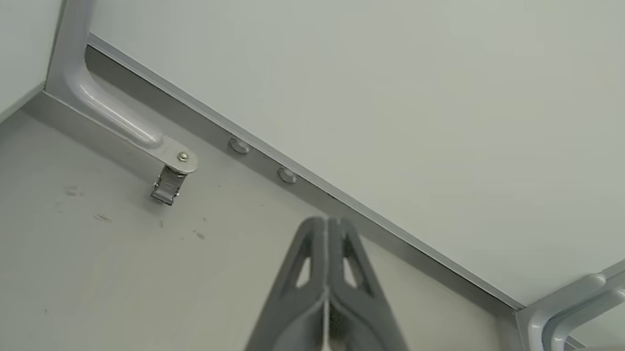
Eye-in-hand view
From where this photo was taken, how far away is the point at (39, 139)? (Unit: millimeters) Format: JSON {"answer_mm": 589}
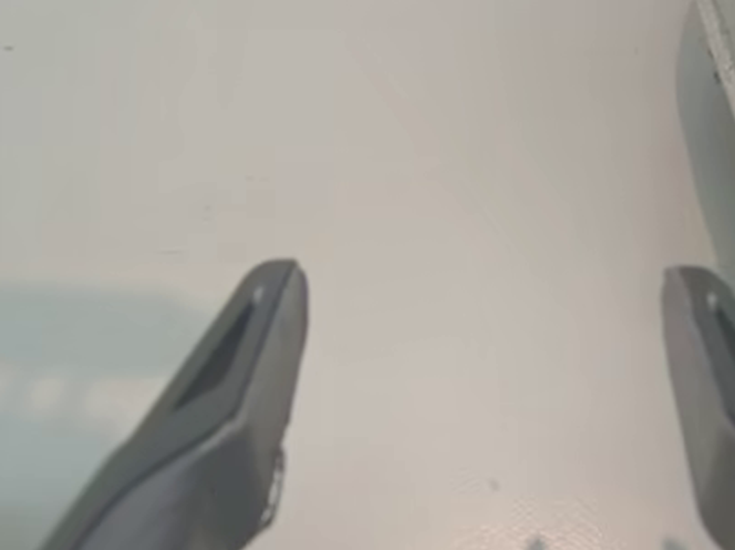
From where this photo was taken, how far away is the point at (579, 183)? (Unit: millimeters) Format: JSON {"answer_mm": 383}
